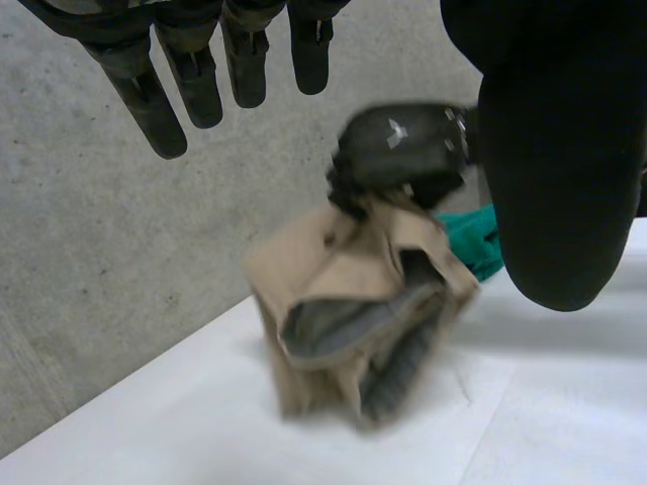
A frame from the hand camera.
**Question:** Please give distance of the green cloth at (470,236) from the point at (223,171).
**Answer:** Around 18.8 in.

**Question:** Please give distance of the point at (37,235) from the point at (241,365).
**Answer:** Around 13.4 in.

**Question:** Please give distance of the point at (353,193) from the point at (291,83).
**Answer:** Around 25.5 in.

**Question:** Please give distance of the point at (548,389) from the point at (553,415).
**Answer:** Around 1.2 in.

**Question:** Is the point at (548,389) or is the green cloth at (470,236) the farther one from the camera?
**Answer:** The green cloth at (470,236) sits farther back.

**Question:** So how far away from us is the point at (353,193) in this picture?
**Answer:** It's about 14.0 in away.

